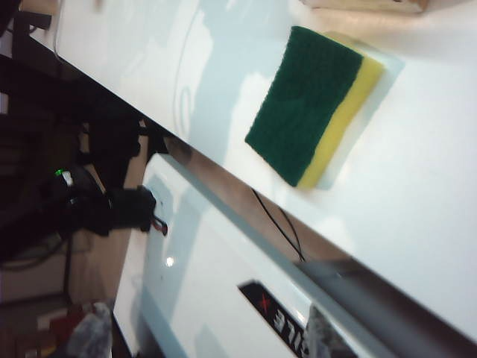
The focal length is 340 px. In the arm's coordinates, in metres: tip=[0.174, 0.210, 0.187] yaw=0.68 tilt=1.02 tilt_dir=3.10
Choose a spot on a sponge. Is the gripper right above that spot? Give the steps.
Sponge: pixel (323, 81)
Going straight down, the gripper lands at: (448, 255)
Offset right in the image: about -0.067 m
Offset up in the image: about 0.112 m
Image right, in the arm's axes = (cos(yaw), sin(yaw)) = (cos(0.68), sin(0.68)) = (0.778, 0.629)
Image up, in the arm's axes = (-sin(yaw), cos(yaw)) = (-0.629, 0.778)
Move = offset right * image right + offset up * image up = -0.067 * (0.778, 0.629) + 0.112 * (-0.629, 0.778) = (-0.123, 0.045) m
New position = tip + move = (0.174, 0.210) + (-0.123, 0.045) = (0.051, 0.255) m
Distance to move = sqrt((-0.123)^2 + 0.045^2) = 0.131 m
Lined up (within 0.02 m)? 0.131 >= 0.02, so no
